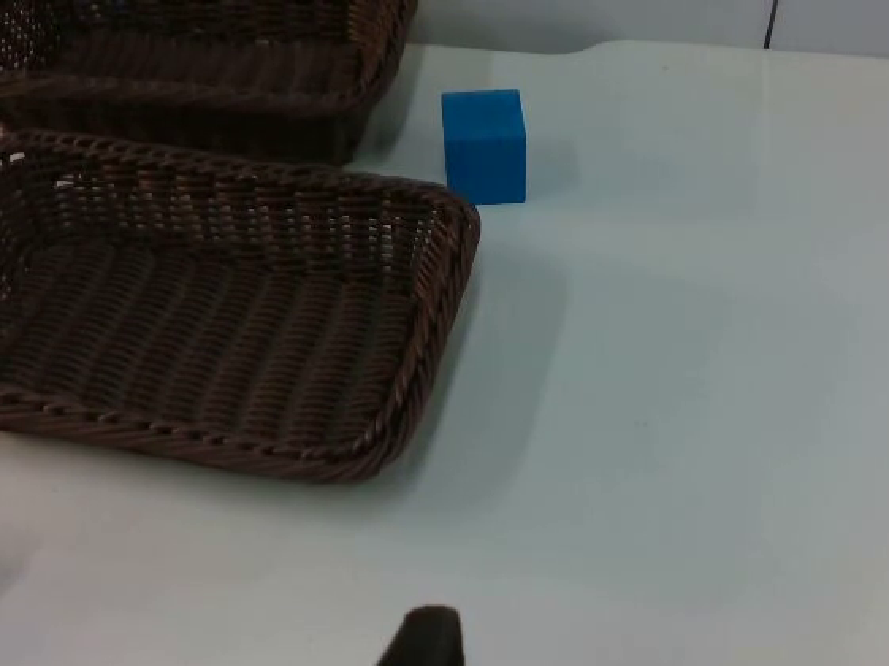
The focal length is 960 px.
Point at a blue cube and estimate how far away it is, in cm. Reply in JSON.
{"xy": [484, 122], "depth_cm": 57.5}
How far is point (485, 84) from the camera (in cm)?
69.3
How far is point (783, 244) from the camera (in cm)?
58.0
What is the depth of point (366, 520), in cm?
45.5
